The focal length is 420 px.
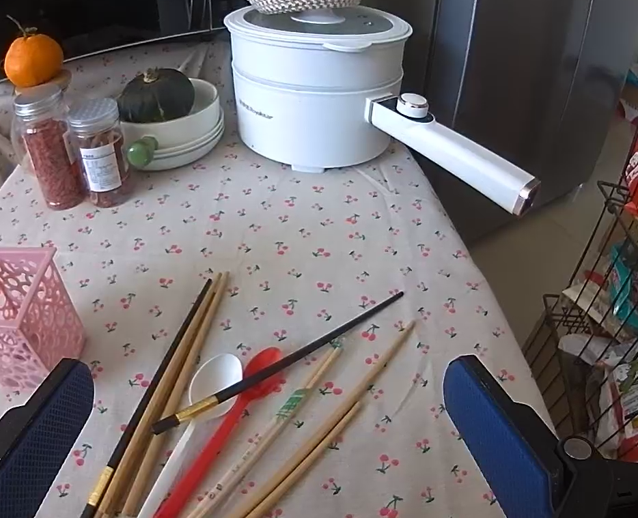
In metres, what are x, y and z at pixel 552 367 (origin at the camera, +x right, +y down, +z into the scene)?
(0.314, 0.145, 0.488)

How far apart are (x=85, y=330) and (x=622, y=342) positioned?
0.53 meters

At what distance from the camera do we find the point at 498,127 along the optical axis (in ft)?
2.18

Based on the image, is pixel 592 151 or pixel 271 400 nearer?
pixel 271 400

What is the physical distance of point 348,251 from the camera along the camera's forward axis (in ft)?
1.42

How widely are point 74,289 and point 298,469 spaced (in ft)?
0.89

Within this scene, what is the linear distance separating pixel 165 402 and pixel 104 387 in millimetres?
56

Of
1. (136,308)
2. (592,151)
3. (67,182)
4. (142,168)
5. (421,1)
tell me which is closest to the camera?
(136,308)

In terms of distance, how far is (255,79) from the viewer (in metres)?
0.46

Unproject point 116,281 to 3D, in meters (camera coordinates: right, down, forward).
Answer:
(-0.197, 0.024, 0.378)

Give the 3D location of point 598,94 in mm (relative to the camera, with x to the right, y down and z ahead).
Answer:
(728, -402, 844)

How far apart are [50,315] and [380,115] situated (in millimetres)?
388

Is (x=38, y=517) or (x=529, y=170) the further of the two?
(x=529, y=170)

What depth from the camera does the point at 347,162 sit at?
51.9 centimetres

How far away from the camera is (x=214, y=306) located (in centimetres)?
36.3

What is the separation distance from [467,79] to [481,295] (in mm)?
332

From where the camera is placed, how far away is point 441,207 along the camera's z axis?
503 mm

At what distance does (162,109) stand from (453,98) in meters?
0.41

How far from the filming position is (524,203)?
1.199 ft

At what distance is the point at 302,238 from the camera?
0.44 meters

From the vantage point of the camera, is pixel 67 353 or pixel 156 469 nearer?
pixel 156 469

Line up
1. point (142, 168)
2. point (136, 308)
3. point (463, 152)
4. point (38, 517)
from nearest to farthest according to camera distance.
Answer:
point (38, 517) < point (136, 308) < point (463, 152) < point (142, 168)

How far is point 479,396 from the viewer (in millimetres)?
92
